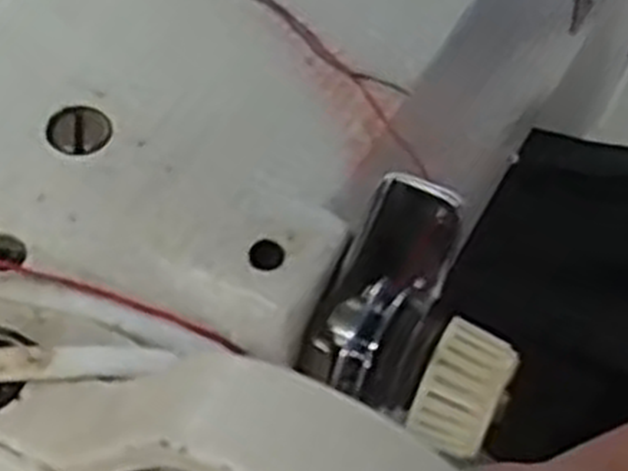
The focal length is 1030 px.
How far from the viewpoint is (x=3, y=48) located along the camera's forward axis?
0.127 m

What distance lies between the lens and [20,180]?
114 millimetres

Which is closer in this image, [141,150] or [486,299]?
[141,150]

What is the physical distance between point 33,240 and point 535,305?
0.900 feet

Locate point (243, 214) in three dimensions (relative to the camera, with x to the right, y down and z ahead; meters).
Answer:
(-0.008, -0.002, 0.115)

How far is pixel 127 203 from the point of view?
0.114 meters

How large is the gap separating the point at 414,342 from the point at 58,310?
0.039m

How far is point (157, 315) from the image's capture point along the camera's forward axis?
0.109 metres

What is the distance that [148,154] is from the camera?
4.68 inches

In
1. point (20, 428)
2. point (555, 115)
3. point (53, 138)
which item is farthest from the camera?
point (555, 115)

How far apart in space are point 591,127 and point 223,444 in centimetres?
34.4

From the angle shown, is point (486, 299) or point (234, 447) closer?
point (234, 447)

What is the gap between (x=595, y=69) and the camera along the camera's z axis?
41.3cm

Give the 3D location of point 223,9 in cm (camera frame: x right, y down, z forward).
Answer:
(-1.2, -3.0, 13.3)

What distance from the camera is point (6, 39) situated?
0.419ft

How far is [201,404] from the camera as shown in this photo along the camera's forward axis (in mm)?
106

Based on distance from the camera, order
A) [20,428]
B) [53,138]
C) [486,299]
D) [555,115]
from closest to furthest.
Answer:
1. [20,428]
2. [53,138]
3. [486,299]
4. [555,115]

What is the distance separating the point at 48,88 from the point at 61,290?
0.096 feet

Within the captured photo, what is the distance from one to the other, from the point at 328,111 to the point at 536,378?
0.719 feet

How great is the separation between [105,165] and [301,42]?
0.105 ft

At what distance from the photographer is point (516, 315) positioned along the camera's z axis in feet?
1.170

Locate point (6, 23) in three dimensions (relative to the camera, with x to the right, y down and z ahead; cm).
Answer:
(-4.0, -2.7, 12.9)
